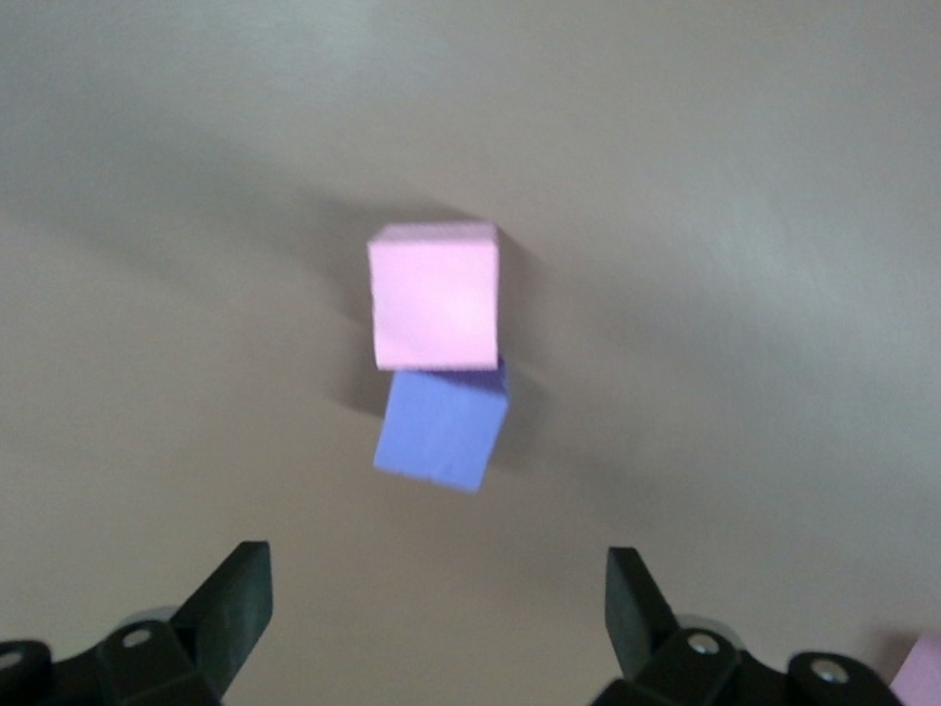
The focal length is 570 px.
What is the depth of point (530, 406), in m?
0.356
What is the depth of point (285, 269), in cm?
33.0
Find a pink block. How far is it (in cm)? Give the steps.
Pixel: (433, 271)
Endpoints: (372, 295), (496, 295)
Size in the image = 496 − 372 = 124 px
Physical size ≈ 5.9 cm
Distance = focal length × physical size ÷ size in the image = 570 × 5.9 ÷ 124 = 27.1 cm
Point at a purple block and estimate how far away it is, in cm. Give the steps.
Pixel: (443, 425)
Endpoints: (388, 403), (499, 429)
Size in the image = √((499 − 388)² + (429 − 403)²) = 114 px
Physical size ≈ 5.9 cm
Distance = focal length × physical size ÷ size in the image = 570 × 5.9 ÷ 114 = 29.5 cm
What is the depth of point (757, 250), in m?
0.320
